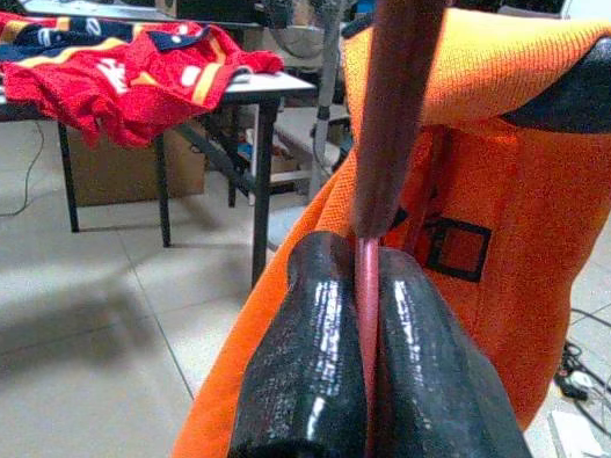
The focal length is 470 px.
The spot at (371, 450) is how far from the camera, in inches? 2.4 in
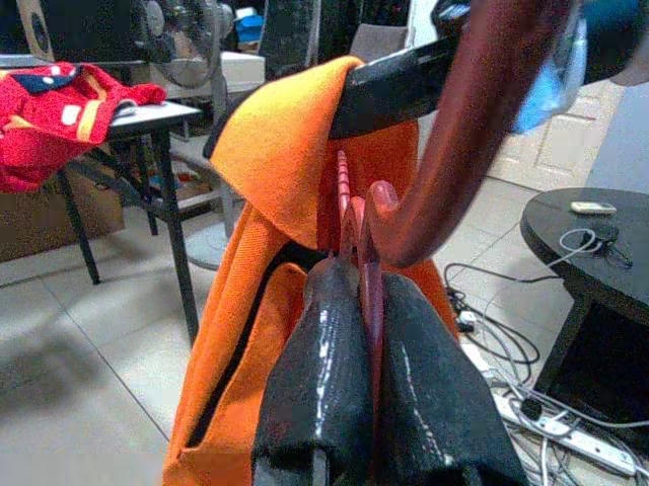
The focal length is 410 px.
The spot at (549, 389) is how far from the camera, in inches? 42.6 in
